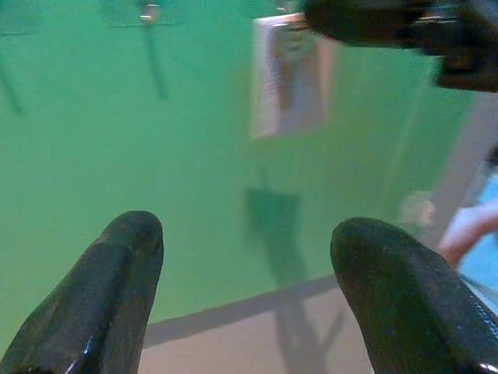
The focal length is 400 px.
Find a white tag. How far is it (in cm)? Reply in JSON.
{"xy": [292, 66], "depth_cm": 28.9}
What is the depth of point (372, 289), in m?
0.083
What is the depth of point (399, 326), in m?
0.072
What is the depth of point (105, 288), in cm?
6.7
